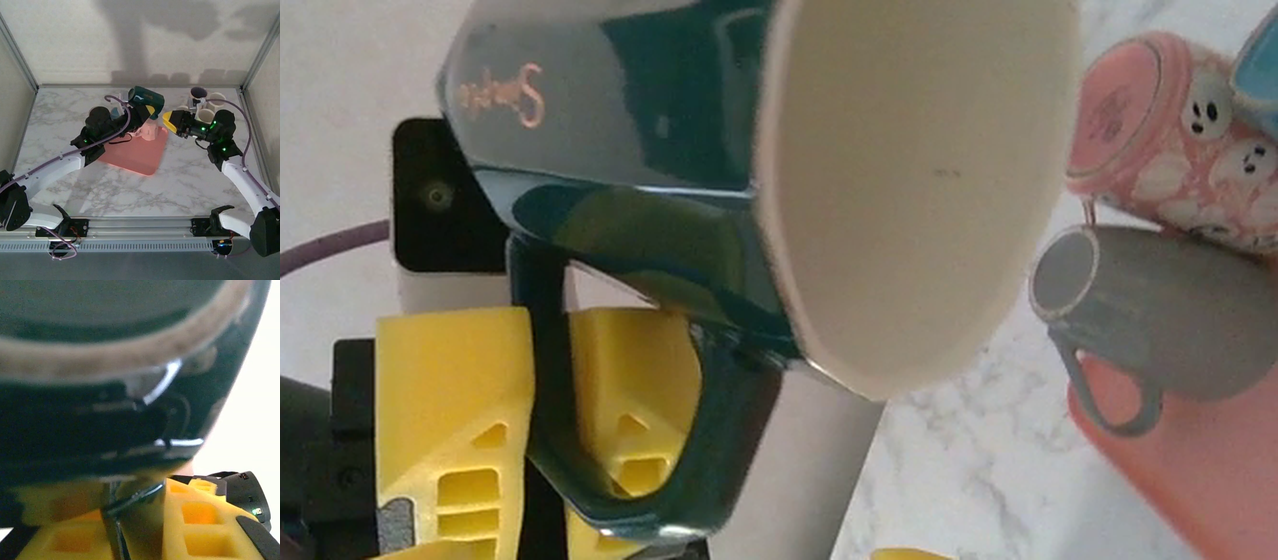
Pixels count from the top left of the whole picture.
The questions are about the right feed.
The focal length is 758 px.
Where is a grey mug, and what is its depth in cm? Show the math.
Position in the image: (1149, 314)
Opposite edges: (1064, 355), (1253, 260)
Span in pixels = √((1253 − 1064)² + (355 − 260)²) = 212 px
Real span ≈ 10.4 cm
Distance = focal length × real span ÷ span in pixels = 758 × 10.4 ÷ 212 = 37.2 cm
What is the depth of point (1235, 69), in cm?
32.4
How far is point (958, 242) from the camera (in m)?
0.11
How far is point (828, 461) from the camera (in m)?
0.82
